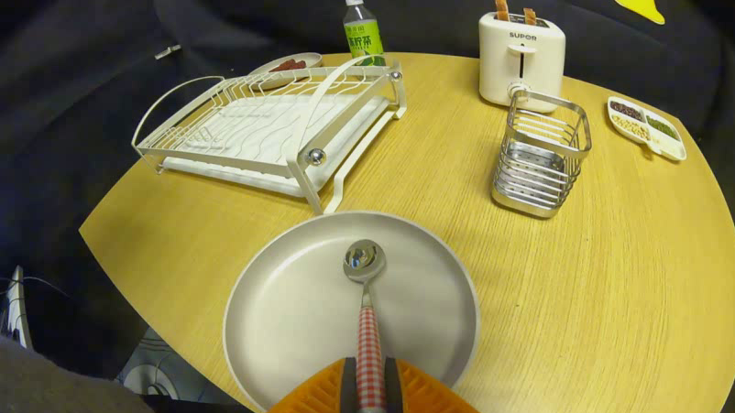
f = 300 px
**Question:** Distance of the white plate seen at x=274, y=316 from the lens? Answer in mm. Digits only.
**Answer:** 224

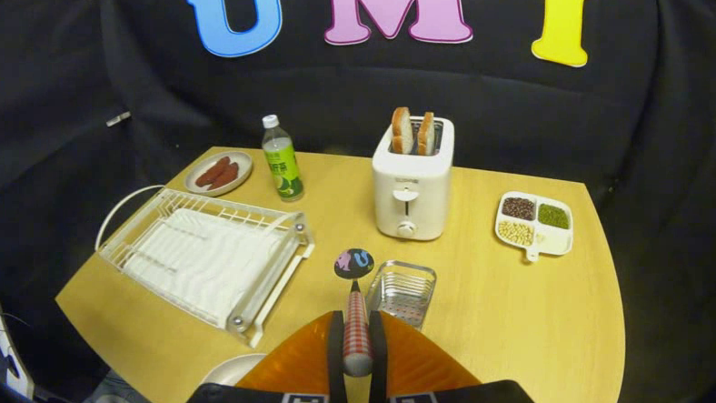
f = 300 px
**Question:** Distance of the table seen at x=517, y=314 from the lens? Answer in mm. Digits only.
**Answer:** 350

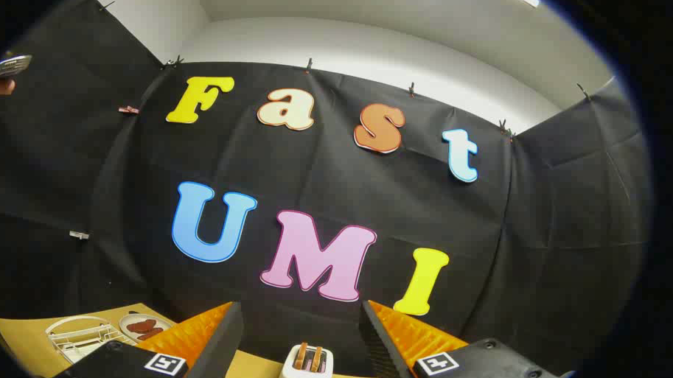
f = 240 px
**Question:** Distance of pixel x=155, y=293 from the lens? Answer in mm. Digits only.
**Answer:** 663

